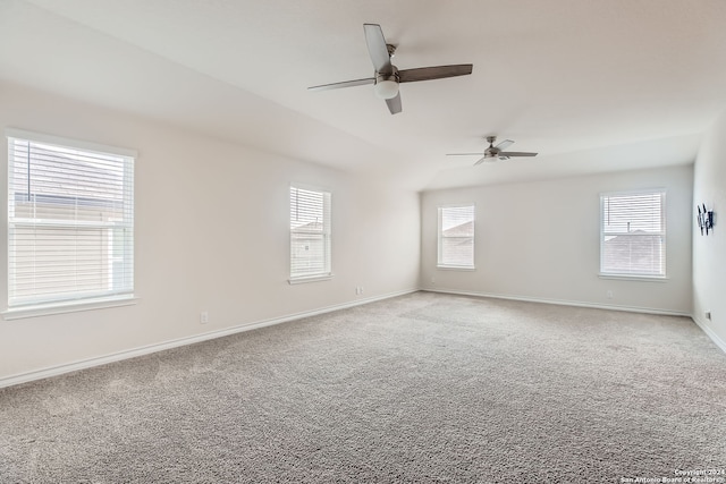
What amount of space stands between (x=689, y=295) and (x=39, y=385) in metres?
8.28

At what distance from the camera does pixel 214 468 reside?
1.77 m

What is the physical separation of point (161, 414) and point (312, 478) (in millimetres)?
1300

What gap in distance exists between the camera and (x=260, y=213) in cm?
464

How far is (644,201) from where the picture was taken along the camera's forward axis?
5.70 m

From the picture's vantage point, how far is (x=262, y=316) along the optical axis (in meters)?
4.68

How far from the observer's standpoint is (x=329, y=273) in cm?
572

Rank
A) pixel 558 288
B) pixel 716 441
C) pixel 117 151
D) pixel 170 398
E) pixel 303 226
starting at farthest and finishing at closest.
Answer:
pixel 558 288, pixel 303 226, pixel 117 151, pixel 170 398, pixel 716 441

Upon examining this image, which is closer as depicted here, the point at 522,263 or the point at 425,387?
the point at 425,387

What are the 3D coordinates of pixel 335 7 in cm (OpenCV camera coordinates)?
(-18, -152, 217)

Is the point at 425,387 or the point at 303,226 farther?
the point at 303,226

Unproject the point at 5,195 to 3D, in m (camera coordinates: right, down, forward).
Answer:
(-2.95, -0.38, 2.76)

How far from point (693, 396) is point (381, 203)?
5239 millimetres

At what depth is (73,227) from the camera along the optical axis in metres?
3.14

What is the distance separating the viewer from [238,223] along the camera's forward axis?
14.4ft

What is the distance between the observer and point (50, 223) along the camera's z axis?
118 inches

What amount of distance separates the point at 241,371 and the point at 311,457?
1490 mm

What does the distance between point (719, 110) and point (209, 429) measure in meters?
5.92

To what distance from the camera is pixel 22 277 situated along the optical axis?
2873mm

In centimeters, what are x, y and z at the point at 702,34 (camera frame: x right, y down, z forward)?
(241, -147, 238)

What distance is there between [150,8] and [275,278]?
334 cm

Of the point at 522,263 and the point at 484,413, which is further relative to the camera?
the point at 522,263

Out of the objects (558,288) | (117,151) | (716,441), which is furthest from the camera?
(558,288)
